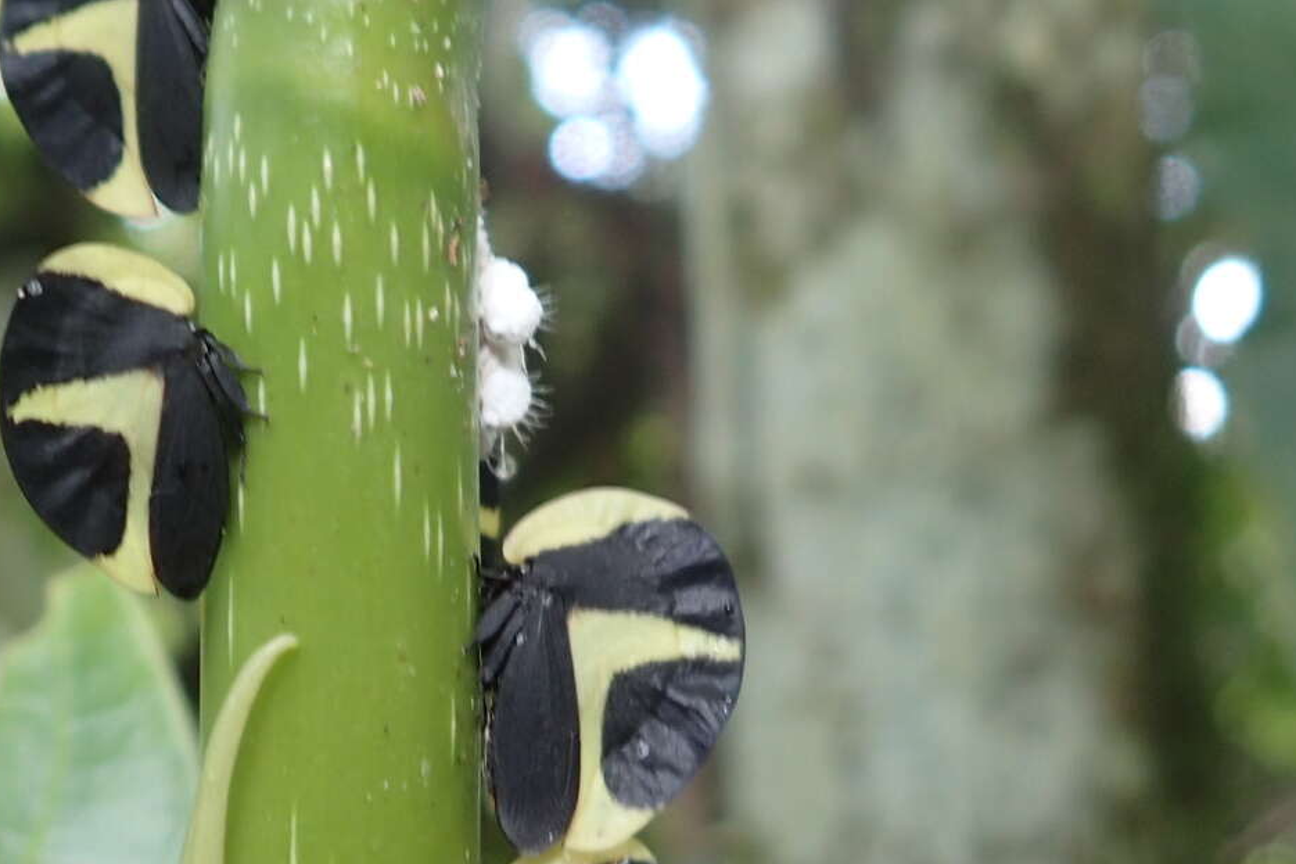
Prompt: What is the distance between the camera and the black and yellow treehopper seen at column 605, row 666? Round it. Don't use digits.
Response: Eight centimetres

